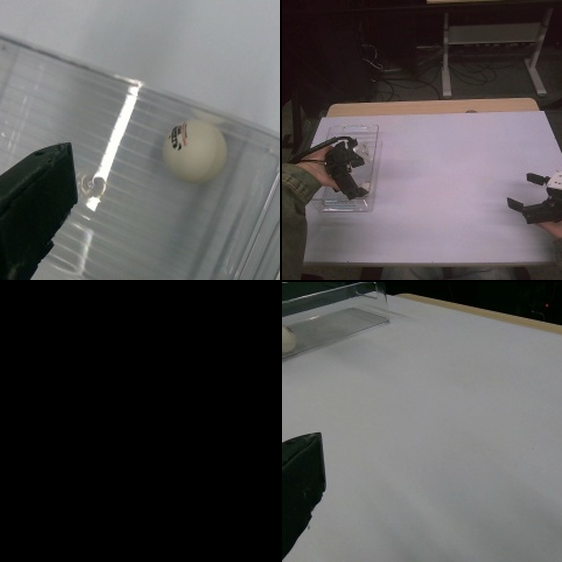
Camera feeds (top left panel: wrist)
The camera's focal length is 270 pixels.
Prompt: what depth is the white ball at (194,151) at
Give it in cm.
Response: 15.4

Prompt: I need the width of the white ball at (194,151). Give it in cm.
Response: 4.0

